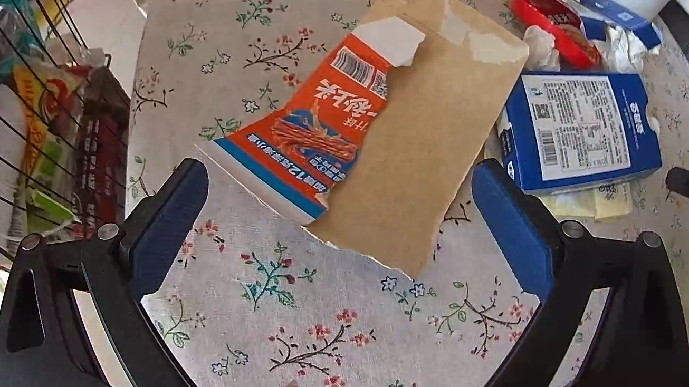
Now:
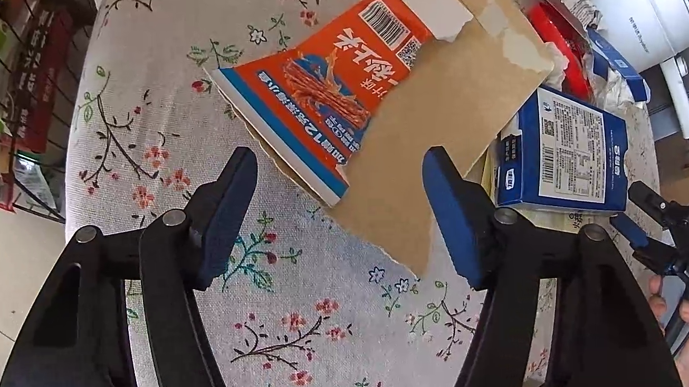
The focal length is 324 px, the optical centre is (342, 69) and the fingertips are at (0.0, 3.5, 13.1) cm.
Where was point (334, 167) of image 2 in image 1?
[313, 196]
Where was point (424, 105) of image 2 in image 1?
[407, 126]
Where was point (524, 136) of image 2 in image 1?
[515, 127]
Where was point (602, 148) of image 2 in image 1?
[615, 111]
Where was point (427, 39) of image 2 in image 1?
[388, 70]
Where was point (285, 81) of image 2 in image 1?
[272, 137]
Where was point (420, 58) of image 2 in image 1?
[392, 86]
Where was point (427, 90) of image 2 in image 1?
[406, 112]
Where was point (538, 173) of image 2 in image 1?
[538, 158]
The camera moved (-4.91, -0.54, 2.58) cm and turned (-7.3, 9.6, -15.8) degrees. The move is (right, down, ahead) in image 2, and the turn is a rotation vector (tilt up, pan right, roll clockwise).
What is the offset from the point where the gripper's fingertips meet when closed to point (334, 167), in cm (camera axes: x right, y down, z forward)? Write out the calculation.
Same point in image 1: (313, 196)
Lens distortion: small
With the camera's turn undone = (313, 196) rotated by (7.3, -9.6, 15.8) degrees = (231, 135)
Shift in x = 231 - 334 = -103 px
Pixels from centre = 231 - 342 = -111 px
Depth = (focal length × move right - pixels from centre × move ahead) / shift = (324 × (-4.91) - (-111) × 2.58) / (-103) = (-1590.84 - (-286.38)) / (-103) = -1304.46 / (-103) = 12.7 cm
Right of the camera = (x - centre x) × depth / focal length = (334 - 342) × 12.7 / 324 = -0.3 cm
Down from the camera = (y - centre y) × depth / focal length = (167 - 69) × 12.7 / 324 = 3.8 cm
From the fingertips = (right, down, depth) - fingertips = (-0.3, 3.8, 12.7) - (0.0, 3.5, 13.1) = (-0.3, 0.3, -0.4) cm
Would closing now pinch that exact spot? yes
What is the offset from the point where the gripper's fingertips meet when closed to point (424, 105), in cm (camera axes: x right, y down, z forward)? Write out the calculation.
Same point in image 1: (407, 126)
Lens distortion: small
With the camera's turn undone = (407, 126) rotated by (7.3, -9.6, 15.8) degrees = (340, 92)
Shift in x = 340 - 424 = -84 px
Pixels from centre = 340 - 342 = -2 px
Depth = (focal length × move right - pixels from centre × move ahead) / shift = (324 × (-4.91) - (-2) × 2.58) / (-84) = (-1590.84 - (-5.16)) / (-84) = -1585.68 / (-84) = 18.9 cm
Right of the camera ≈ 4.9 cm
Down from the camera ≈ 2.2 cm
From the fingertips = (right, down, depth) - fingertips = (4.9, 2.2, 18.9) - (0.0, 3.5, 13.1) = (4.9, -1.3, 5.8) cm
Would closing now pinch that exact spot? no
